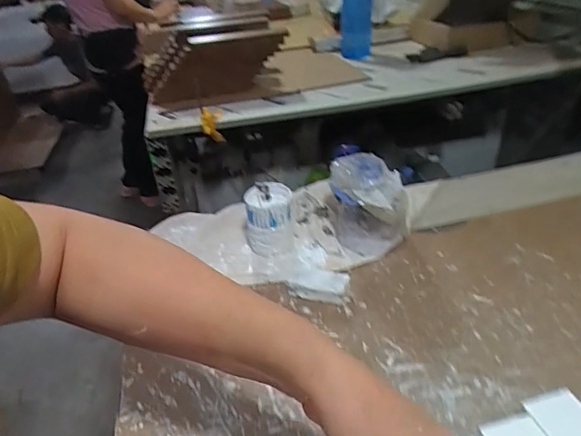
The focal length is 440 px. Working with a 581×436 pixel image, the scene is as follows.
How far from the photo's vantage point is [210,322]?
27.4 cm

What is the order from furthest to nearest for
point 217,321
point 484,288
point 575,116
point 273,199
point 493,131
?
point 493,131 → point 575,116 → point 273,199 → point 484,288 → point 217,321

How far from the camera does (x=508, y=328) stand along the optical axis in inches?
19.89

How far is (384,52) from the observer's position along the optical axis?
1673 millimetres

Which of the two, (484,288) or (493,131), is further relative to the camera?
(493,131)

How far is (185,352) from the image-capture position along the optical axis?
29.7cm

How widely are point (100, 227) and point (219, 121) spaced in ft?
3.39

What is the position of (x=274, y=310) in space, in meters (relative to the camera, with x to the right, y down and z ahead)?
(-0.010, 0.058, 0.275)

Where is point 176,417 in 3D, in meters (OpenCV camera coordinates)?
(-0.115, 0.200, 0.437)

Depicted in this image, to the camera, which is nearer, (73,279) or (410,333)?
(73,279)

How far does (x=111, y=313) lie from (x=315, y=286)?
1.006ft

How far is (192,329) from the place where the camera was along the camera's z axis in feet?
0.91

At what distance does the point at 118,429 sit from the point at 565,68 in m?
1.32

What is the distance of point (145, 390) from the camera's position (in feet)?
1.53

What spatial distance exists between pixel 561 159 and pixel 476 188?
16.3 cm

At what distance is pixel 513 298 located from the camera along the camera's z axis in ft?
1.81

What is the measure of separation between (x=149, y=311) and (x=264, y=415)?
0.704ft

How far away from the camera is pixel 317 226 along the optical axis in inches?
27.44

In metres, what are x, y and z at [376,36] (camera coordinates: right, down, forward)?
(0.315, -0.668, 1.644)

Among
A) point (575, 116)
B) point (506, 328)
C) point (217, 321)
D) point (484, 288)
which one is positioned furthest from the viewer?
point (575, 116)

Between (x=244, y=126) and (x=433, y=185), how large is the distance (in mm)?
703

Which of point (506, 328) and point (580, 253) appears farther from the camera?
point (580, 253)

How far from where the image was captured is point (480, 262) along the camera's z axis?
0.60 metres
